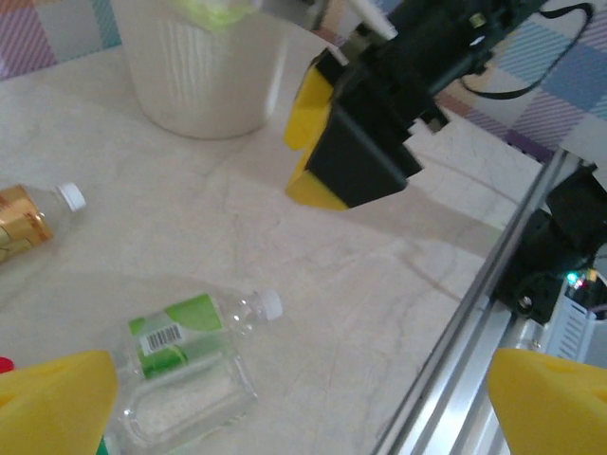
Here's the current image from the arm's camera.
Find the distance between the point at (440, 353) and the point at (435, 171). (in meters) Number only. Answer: 0.304
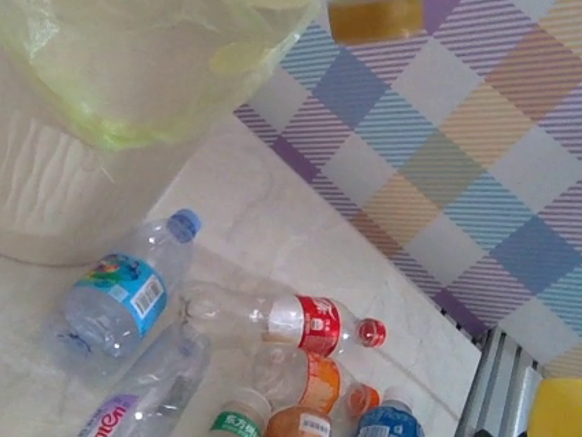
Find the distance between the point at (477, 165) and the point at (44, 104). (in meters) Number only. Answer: 0.594
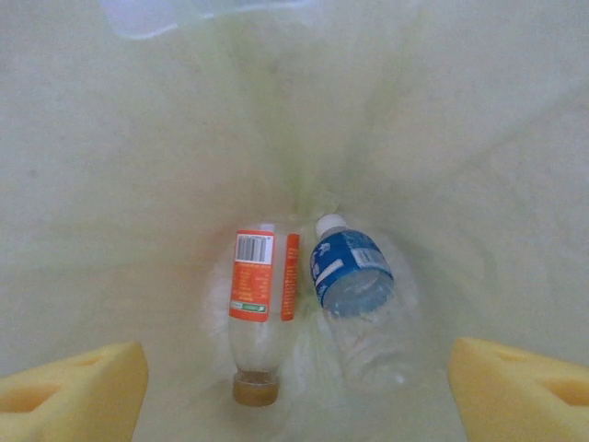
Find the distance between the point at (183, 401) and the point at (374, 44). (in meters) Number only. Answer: 0.268
